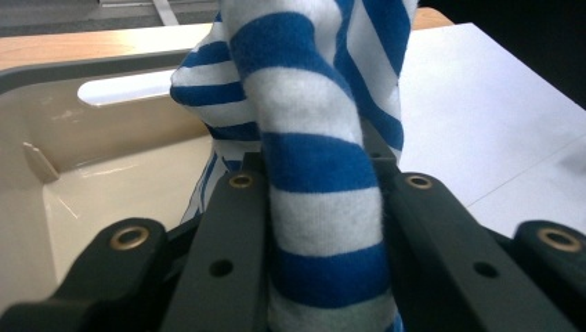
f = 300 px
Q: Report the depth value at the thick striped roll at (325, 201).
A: 0.066 m
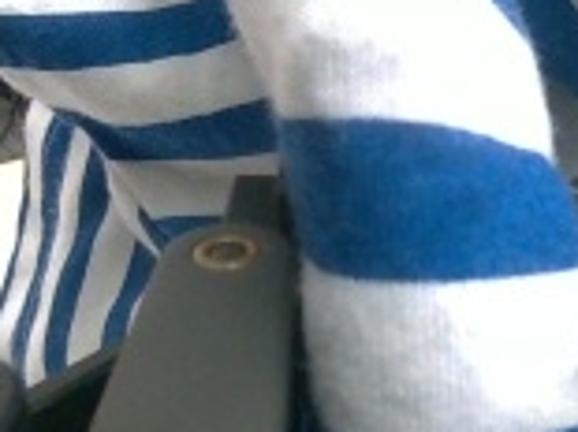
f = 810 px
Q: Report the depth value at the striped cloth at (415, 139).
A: 0.067 m
